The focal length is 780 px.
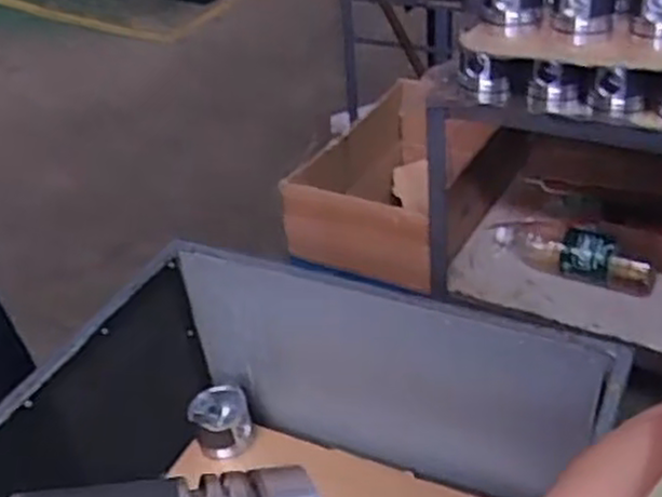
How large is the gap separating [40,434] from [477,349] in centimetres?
74.6

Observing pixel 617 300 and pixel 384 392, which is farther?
pixel 617 300

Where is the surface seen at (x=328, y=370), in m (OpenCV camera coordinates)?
(-0.003, 0.197, 1.275)

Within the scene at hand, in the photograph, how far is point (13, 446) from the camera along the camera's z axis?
1.316m

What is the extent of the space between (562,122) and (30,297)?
4.851 ft

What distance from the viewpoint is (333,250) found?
1.678 meters

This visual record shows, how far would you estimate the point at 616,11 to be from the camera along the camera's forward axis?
4.001ft

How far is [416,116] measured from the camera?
2.024 metres

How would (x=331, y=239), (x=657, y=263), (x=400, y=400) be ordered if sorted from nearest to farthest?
1. (x=400, y=400)
2. (x=657, y=263)
3. (x=331, y=239)

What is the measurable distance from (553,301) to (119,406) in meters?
0.848

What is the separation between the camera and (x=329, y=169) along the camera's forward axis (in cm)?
189.2

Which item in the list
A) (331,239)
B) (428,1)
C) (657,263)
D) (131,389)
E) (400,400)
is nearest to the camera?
(400,400)

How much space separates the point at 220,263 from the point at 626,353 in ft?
2.013

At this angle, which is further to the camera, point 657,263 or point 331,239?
point 331,239

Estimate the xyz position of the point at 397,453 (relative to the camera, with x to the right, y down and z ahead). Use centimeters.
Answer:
(11.1, 33.6, 129.3)

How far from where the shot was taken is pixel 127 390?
1375 mm

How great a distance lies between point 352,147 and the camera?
6.349 feet

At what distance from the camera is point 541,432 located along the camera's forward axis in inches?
44.48

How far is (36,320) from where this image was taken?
2107mm

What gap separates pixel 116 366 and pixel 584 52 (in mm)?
929

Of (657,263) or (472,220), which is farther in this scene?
(472,220)

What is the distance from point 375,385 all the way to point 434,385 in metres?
0.103

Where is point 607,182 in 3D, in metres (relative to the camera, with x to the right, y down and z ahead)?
(0.532, -0.128, 1.489)
